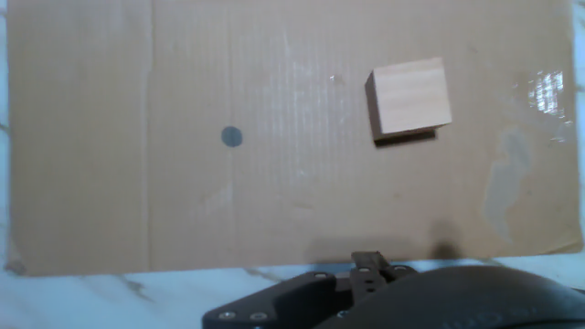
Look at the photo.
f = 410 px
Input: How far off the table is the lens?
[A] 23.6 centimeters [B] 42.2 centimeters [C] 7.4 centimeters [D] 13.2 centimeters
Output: [B]
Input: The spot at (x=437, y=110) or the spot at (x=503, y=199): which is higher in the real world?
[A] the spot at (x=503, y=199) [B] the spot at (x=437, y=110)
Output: [B]
